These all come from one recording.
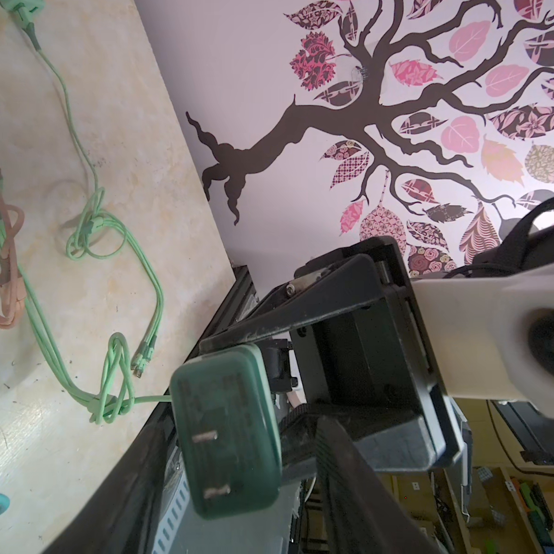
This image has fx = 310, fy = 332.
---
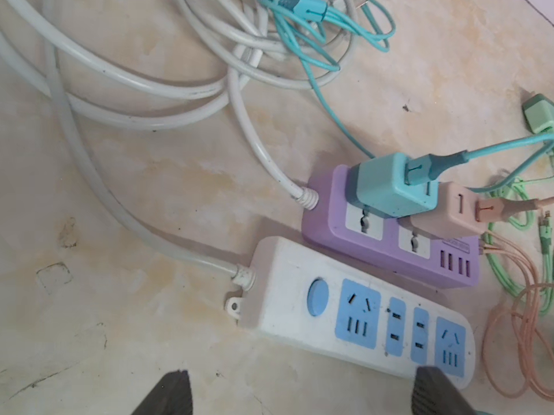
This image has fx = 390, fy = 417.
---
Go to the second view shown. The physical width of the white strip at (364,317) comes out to 5.4 cm.
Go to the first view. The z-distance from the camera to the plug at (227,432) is 9.0 cm.
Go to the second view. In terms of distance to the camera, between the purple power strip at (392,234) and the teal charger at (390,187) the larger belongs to the purple power strip.
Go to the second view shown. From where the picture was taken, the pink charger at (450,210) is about 24.8 cm away.
